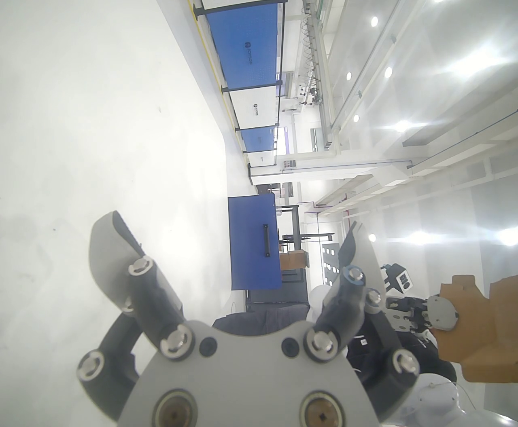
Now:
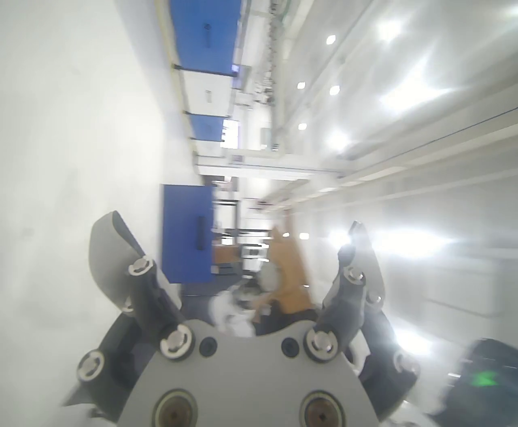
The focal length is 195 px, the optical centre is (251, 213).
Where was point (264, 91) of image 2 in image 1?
[310, 91]
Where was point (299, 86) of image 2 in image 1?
[348, 77]
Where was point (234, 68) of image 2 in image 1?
[277, 76]
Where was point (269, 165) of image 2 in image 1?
[324, 165]
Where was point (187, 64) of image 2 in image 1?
[233, 84]
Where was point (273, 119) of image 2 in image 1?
[322, 117]
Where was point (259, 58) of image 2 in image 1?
[299, 61]
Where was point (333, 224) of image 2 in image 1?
[407, 221]
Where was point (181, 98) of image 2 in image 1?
[232, 117]
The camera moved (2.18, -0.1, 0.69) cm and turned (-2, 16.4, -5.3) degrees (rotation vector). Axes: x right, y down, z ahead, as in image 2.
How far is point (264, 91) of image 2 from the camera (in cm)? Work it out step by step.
In image 1: (310, 91)
Lens distortion: small
Corrected for the turn = (310, 91) rotated by (2, -16.4, 5.3) degrees = (264, 91)
Parallax in x = 264 - 264 = 0 px, too small to triangulate
Estimated depth ≈ 650.8 cm
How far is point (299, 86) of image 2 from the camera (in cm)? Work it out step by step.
In image 1: (348, 77)
Lens distortion: too large to triangulate
Estimated depth ≈ 649.5 cm
